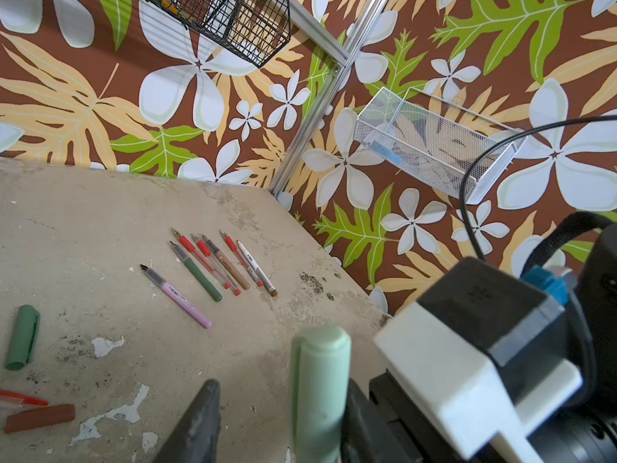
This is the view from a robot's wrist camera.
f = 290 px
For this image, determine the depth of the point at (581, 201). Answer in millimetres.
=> 548 millimetres.
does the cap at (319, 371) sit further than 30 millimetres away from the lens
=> Yes.
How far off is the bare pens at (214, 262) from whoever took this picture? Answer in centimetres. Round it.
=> 46 centimetres.
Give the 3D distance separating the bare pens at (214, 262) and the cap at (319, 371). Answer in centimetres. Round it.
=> 42 centimetres.
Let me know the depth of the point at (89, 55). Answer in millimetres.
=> 406 millimetres.
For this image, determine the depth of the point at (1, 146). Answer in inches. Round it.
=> 15 inches.
